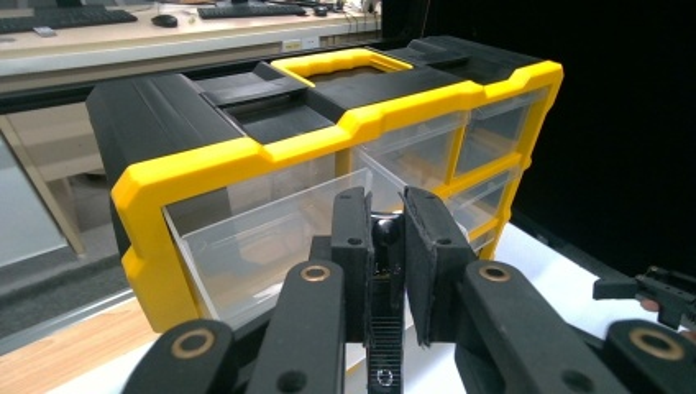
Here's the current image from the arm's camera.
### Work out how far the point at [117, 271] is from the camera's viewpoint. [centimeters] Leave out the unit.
133

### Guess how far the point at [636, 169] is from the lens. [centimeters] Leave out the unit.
101

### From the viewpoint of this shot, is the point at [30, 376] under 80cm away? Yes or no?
yes

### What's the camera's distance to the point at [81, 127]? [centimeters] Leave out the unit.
119

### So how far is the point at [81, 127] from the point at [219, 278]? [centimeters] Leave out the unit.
133

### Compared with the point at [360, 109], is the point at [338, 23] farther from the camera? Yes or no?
yes

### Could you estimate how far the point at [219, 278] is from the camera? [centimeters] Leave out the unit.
19

